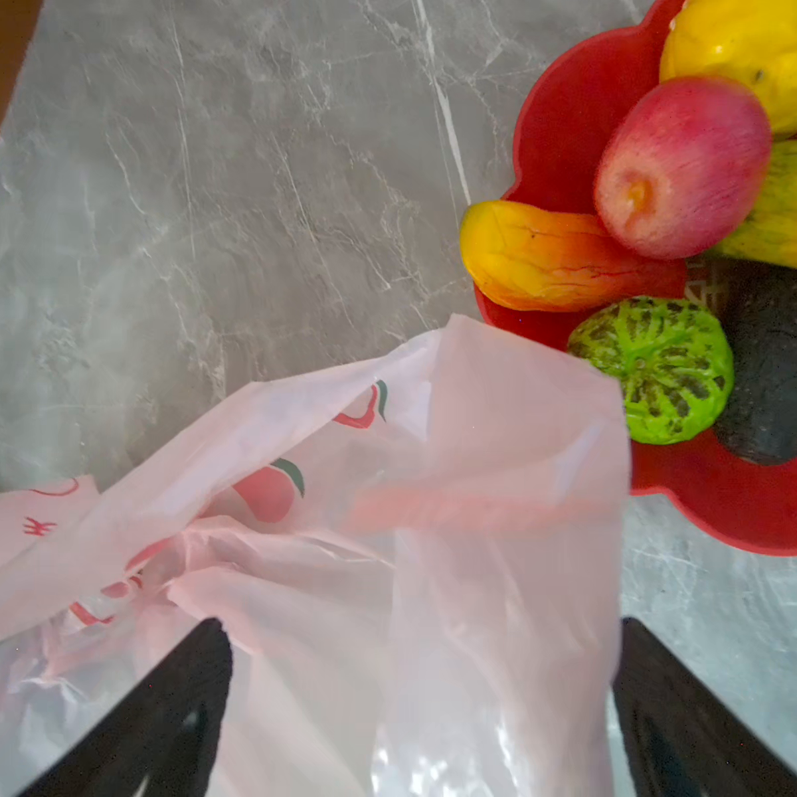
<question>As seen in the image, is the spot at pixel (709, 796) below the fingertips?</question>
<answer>yes</answer>
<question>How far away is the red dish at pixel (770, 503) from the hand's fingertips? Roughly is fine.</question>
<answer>20cm</answer>
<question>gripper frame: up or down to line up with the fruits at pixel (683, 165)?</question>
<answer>up</answer>
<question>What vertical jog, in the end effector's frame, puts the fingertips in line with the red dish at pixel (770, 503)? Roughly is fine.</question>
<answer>down: 5cm</answer>
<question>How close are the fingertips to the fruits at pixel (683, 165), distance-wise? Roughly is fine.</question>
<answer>17cm</answer>
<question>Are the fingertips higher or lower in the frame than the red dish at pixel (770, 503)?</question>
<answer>lower</answer>
